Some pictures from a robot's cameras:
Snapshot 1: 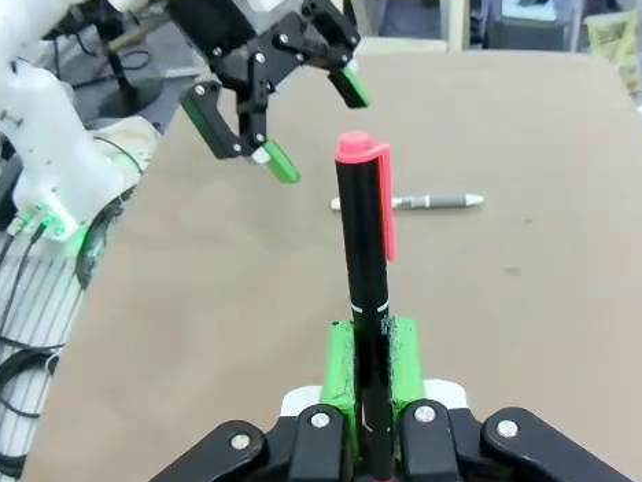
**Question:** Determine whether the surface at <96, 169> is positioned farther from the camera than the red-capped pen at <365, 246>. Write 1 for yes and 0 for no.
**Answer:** 1

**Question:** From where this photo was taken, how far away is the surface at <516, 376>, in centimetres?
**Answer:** 33.3 cm.

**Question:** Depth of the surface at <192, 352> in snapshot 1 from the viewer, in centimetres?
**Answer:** 39.8 cm.

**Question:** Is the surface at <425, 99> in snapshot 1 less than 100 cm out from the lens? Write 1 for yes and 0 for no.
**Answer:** 1

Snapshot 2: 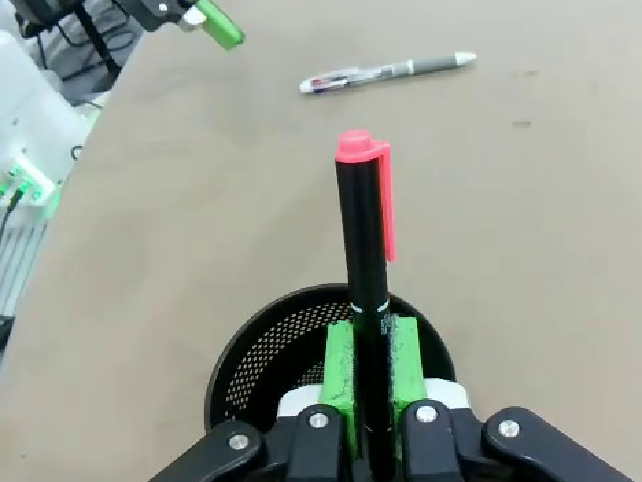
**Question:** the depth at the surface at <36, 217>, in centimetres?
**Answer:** 65.2 cm.

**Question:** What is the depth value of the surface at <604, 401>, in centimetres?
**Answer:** 20.2 cm.

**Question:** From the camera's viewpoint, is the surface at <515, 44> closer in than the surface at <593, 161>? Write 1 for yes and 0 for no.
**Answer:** 0

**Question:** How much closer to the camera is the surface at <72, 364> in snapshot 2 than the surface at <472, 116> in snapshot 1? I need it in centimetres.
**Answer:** 21.7 cm.

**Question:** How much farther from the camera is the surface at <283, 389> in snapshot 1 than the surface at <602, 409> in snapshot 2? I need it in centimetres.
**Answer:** 16.3 cm.

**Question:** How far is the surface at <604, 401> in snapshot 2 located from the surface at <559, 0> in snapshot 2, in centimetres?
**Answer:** 35.8 cm.

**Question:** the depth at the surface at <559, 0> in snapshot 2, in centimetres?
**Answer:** 38.2 cm.

